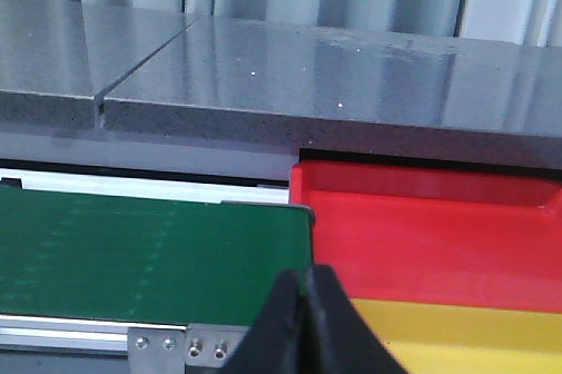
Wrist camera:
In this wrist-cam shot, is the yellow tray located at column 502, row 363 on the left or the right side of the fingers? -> right
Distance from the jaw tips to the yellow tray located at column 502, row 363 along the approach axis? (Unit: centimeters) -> 23.2 cm
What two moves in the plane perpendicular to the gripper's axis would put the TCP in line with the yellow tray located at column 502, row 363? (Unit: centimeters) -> right 14.4 cm, down 21.1 cm
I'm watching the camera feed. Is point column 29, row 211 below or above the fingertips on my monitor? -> above
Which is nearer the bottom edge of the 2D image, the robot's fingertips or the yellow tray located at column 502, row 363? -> the yellow tray located at column 502, row 363
